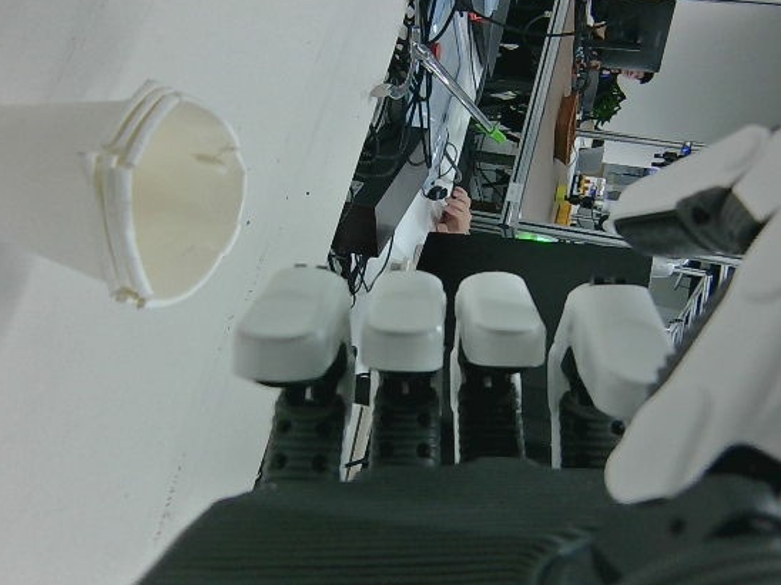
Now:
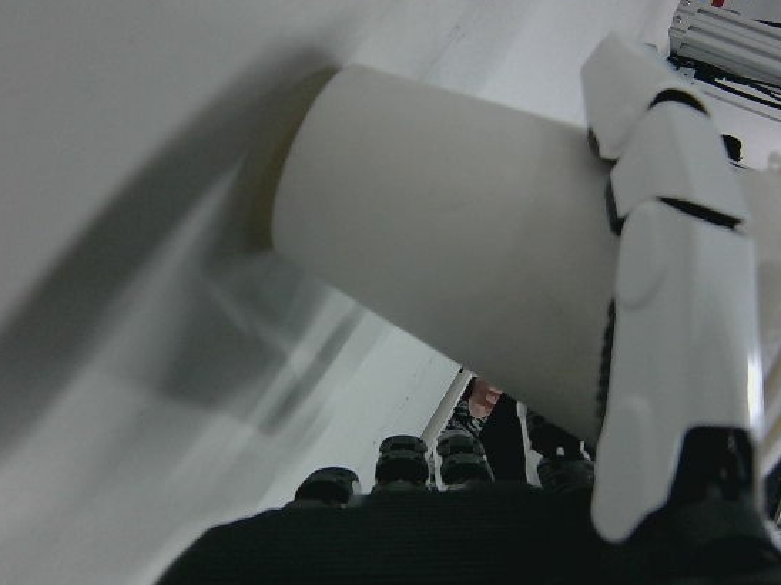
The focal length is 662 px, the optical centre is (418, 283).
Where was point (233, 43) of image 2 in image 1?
out of view
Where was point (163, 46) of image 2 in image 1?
out of view
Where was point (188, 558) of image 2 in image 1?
on the gripper
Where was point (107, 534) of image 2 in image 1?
out of view
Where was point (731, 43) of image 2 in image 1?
out of view
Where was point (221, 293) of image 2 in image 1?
out of view
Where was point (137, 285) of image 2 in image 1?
out of view
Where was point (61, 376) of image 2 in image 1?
out of view
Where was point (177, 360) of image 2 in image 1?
out of view
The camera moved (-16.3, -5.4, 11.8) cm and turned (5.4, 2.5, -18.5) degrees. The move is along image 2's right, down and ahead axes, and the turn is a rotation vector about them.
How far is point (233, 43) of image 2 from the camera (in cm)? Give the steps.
Same point in image 1: out of view, so can't triangulate
Estimated depth ≈ 12.2 cm
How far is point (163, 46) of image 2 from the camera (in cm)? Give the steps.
Same point in image 1: out of view, so can't triangulate
Estimated depth ≈ 10.6 cm
